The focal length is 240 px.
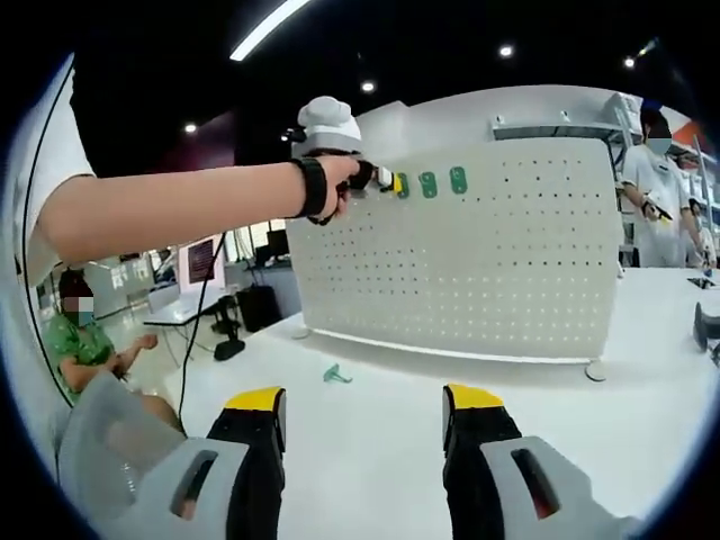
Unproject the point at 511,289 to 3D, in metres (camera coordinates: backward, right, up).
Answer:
(-0.330, 0.237, -0.018)

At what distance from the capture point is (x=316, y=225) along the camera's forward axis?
1.750ft

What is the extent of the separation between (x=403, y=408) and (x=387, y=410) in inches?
0.92

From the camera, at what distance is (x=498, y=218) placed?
1.033 ft

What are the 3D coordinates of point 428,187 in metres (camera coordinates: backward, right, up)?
(-0.367, 0.107, 0.152)

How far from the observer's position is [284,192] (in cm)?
18.4

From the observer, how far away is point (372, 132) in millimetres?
2617

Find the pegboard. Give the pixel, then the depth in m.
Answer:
(485, 259), 0.345 m

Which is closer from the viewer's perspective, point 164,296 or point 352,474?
point 352,474

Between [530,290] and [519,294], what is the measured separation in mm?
20

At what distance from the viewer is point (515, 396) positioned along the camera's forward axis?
0.267 meters

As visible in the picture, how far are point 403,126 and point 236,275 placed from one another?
4411 mm

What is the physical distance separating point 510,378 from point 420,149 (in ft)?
9.458

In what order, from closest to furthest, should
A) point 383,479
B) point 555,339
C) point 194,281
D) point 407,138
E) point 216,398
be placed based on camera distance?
1. point 383,479
2. point 555,339
3. point 216,398
4. point 194,281
5. point 407,138

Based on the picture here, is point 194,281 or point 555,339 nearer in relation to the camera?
point 555,339

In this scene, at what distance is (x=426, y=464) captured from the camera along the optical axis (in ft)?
0.667

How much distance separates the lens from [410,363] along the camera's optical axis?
1.398ft

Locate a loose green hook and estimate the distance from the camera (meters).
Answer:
(336, 374), 0.421 meters

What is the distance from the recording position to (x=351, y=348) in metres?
0.523
